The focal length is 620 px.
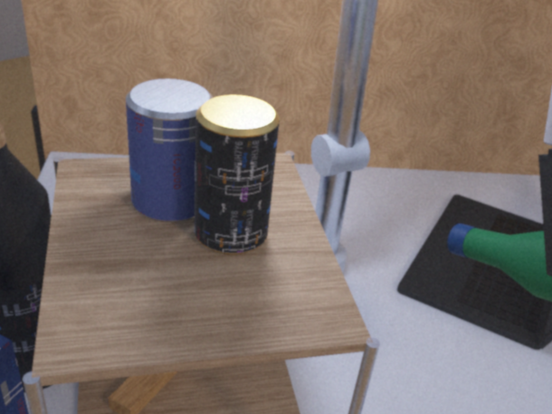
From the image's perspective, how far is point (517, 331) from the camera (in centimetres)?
83.5

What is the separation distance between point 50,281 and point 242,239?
157mm

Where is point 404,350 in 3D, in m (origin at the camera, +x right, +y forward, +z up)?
(0.169, 0.804, -0.187)

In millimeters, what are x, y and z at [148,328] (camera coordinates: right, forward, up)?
(-94, 458, -90)

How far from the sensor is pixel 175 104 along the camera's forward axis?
20.40 inches

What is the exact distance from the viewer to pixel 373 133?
1146 mm

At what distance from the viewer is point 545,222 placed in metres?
0.483

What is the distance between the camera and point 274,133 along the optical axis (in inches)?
19.16

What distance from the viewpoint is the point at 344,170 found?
0.807 m

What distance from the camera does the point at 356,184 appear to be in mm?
1132

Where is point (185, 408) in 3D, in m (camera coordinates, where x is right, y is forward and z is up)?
(-0.101, 0.690, -0.225)

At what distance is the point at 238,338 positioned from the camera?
1.502 feet

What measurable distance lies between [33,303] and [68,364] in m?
0.236

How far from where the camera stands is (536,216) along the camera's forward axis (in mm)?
1097
